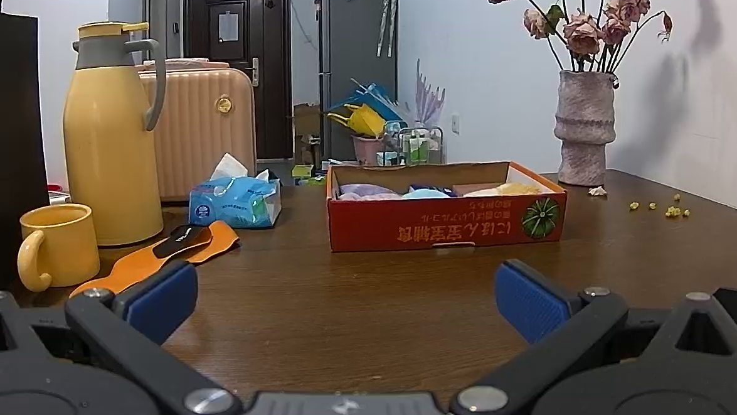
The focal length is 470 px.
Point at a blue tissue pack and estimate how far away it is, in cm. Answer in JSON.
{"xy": [235, 204], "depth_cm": 68.2}
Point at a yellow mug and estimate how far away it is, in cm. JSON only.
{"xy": [54, 253], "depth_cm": 44.0}
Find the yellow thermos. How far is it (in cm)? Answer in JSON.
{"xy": [113, 131], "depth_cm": 57.2}
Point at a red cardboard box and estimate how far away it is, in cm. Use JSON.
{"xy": [447, 226], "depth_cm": 59.1}
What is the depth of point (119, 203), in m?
0.59
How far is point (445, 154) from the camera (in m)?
2.44
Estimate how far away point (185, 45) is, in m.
4.81
